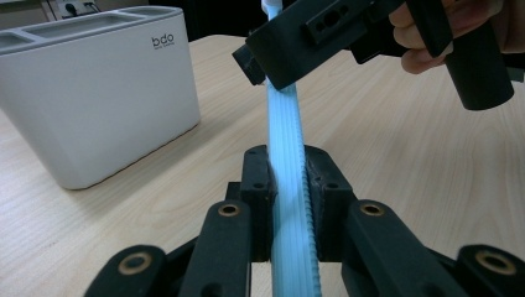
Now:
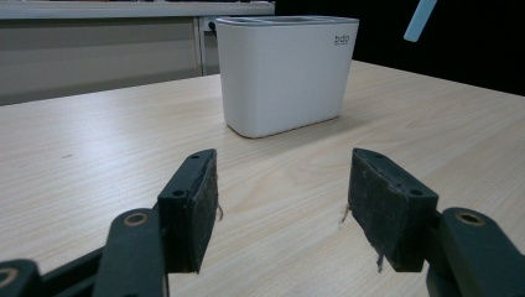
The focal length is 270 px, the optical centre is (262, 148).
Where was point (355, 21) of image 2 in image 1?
[176, 13]
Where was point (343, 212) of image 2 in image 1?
hidden
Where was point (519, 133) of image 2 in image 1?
[375, 101]
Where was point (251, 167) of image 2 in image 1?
[73, 242]
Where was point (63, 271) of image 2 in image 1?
on the gripper
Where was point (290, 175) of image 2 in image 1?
[124, 239]
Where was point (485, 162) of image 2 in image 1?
[345, 149]
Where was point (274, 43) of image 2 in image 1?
[51, 71]
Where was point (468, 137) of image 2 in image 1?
[331, 119]
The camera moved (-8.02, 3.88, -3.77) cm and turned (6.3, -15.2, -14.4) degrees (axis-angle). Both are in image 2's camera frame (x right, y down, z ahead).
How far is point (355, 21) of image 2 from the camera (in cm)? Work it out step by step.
Match in image 1: (176, 13)
Lens distortion: small
With the camera's turn undone = (176, 13) rotated by (-6.3, 15.2, 14.4) degrees = (281, 45)
Parallax in x = 281 − 355 = -74 px
Pixels from centre = 281 − 262 = 19 px
Depth = (focal length × move right − pixels from centre × move ahead) ÷ parallax = (270 × (-8.02) − 19 × (-3.77)) ÷ (-74) = (-2165.4 − (-71.63)) ÷ (-74) = -2093.77 ÷ (-74) = 28.3 cm
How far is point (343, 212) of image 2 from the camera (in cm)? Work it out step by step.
Match in image 1: hidden, so can't triangulate
Estimated depth ≈ 18.9 cm
